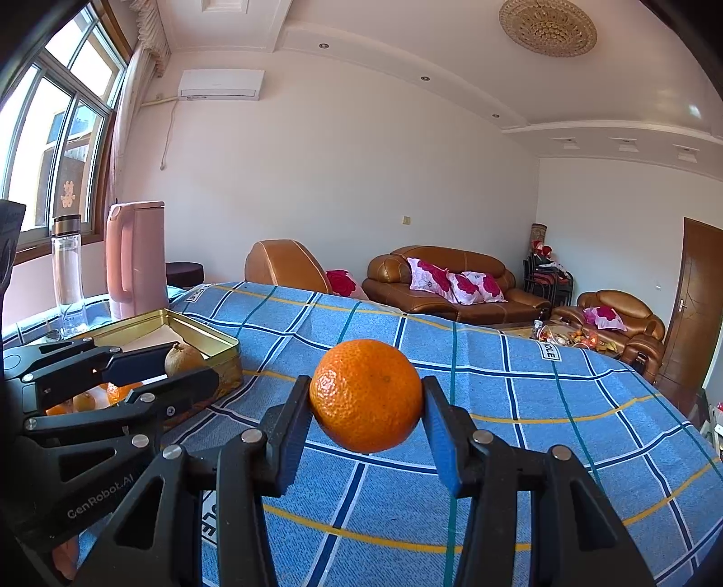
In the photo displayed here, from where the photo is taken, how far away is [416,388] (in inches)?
4.06

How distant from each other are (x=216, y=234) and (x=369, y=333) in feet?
7.706

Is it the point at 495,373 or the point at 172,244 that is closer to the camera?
the point at 495,373

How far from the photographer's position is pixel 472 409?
0.915 feet

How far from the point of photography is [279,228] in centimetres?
240.6

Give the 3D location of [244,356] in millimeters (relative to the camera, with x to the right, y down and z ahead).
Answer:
(-162, 61, 345)

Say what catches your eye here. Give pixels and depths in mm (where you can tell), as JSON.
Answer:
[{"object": "clear bottle", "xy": [68, 276]}, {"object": "tray", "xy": [204, 337], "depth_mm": 323}]

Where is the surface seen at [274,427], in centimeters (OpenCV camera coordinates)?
(-3.0, 3.8, 8.2)

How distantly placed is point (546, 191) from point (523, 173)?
0.533 metres

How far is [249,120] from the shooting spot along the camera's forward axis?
1933mm

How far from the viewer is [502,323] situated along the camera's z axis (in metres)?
2.473

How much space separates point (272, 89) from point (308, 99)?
14.74 inches

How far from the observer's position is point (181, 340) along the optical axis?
34.6 centimetres

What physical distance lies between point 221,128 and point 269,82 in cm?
65.5

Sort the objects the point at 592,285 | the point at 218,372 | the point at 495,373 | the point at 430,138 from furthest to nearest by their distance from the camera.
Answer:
the point at 592,285 > the point at 430,138 > the point at 495,373 > the point at 218,372

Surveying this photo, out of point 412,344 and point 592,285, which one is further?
point 592,285

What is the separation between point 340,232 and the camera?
265.1 cm

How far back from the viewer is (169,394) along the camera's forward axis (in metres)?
0.101
